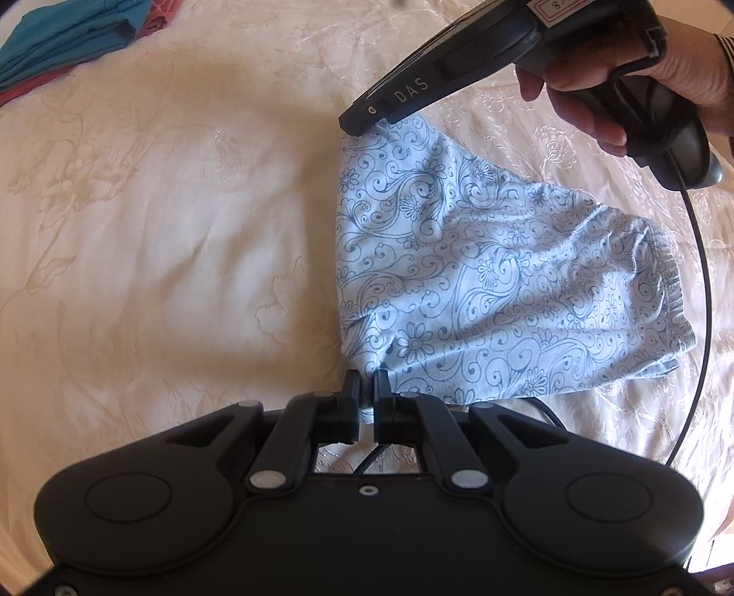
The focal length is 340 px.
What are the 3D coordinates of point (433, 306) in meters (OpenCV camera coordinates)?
(0.032, 0.002, 0.176)

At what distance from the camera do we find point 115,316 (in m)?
0.156

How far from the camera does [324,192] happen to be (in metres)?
0.205

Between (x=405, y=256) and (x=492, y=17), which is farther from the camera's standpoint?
(x=405, y=256)

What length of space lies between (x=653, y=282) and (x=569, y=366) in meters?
0.115

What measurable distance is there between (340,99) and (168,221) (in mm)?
161

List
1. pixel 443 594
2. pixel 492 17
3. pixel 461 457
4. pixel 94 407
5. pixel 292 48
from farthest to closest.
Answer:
pixel 292 48
pixel 94 407
pixel 492 17
pixel 461 457
pixel 443 594

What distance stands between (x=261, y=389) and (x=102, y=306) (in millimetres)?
109

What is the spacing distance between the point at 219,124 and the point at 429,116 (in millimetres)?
167

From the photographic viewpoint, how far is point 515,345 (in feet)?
0.572

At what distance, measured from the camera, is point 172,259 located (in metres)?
0.171

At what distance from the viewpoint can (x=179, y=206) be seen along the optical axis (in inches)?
7.09

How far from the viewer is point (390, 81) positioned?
0.142 meters

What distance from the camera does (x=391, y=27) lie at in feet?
1.001

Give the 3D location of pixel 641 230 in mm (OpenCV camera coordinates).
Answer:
(217, -58, 209)

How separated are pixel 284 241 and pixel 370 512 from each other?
0.158 meters

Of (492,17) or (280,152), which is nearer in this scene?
(492,17)

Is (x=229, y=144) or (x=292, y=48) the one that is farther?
(x=292, y=48)

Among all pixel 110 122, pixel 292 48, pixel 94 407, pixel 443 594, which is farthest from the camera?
pixel 292 48

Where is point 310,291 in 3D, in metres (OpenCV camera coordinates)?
(-0.032, -0.006, 0.183)

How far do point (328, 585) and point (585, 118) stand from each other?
212 millimetres

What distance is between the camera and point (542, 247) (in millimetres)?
203

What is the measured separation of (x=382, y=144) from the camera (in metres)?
0.207
